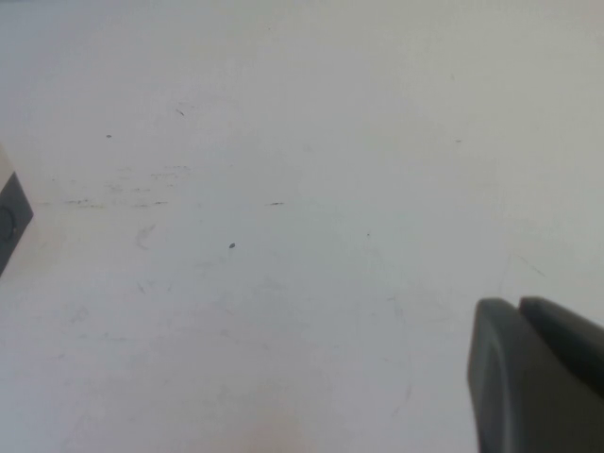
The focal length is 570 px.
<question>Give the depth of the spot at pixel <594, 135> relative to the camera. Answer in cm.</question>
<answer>I'd estimate 40.5cm.</answer>
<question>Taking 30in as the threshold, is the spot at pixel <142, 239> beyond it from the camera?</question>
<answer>no</answer>
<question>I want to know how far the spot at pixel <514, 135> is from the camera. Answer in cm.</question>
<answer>The depth is 41.4cm.</answer>
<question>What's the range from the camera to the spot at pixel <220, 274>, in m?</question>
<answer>Approximately 0.334m.</answer>
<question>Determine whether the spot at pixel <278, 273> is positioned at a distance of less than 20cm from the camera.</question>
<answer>no</answer>
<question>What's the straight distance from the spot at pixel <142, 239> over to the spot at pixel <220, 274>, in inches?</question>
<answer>I get 2.5in.</answer>
